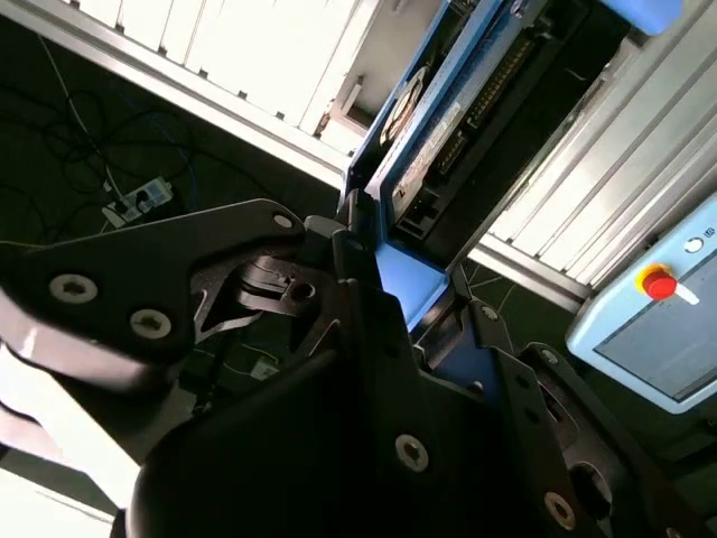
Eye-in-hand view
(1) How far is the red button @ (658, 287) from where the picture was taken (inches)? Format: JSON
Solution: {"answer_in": 18}
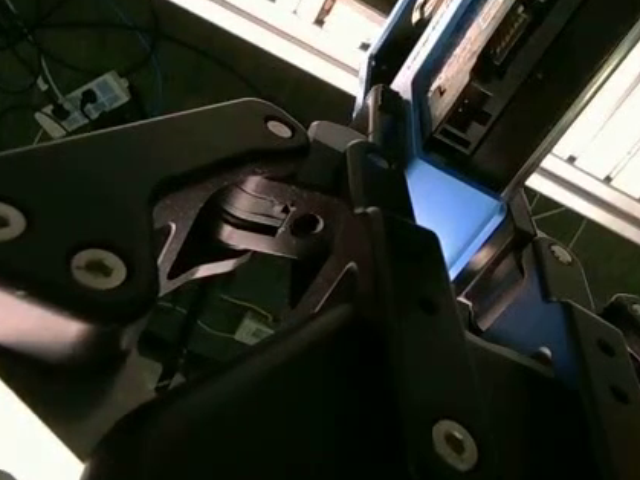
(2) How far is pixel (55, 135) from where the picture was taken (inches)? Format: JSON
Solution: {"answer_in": 58}
